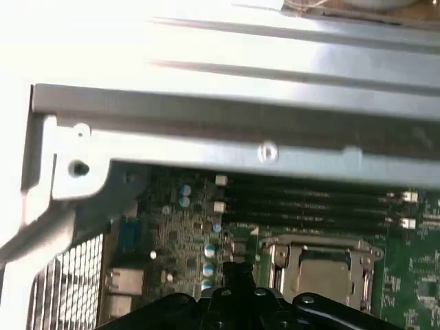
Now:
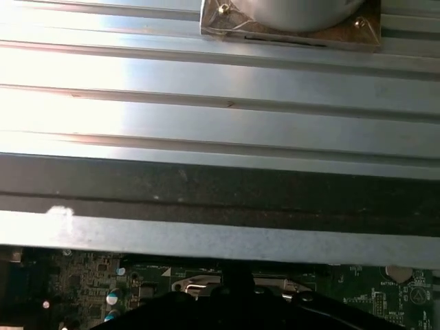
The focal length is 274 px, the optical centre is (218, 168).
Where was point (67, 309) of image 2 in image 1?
[166, 260]
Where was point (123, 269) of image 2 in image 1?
[219, 226]
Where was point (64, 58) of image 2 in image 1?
[149, 29]
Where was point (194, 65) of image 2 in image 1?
[273, 40]
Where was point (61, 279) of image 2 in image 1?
[160, 235]
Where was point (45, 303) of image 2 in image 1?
[152, 253]
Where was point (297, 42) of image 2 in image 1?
[373, 20]
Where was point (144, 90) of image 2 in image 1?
[227, 63]
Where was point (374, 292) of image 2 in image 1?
[437, 254]
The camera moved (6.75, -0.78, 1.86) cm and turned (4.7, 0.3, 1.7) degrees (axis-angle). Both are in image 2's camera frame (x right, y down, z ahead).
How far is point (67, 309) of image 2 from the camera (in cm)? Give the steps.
In image 1: (166, 260)
Lens distortion: small
Without the rotation = (166, 260) rotated by (-4.7, -0.3, -1.7) degrees = (166, 287)
Shift in x = 166 - 67 = 99 px
Pixels from centre = 166 - 218 = -52 px
Depth = (focal length * move right - pixels from centre * move ahead) / shift = (274 * 6.75 - (-52) * 1.86) / 99 = (1849.5 - (-96.72)) / 99 = 1946.22 / 99 = 19.7 cm
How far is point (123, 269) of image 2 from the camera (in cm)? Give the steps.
In image 1: (219, 226)
Lens distortion: small
Without the rotation = (219, 226) rotated by (-4.7, -0.3, -1.7) degrees = (220, 250)
Shift in x = 220 - 123 = 97 px
Pixels from centre = 220 - 218 = 2 px
Depth = (focal length * move right - pixels from centre * move ahead) / shift = (274 * 6.75 - 2 * 1.86) / 97 = (1849.5 - 3.72) / 97 = 1845.78 / 97 = 19.0 cm
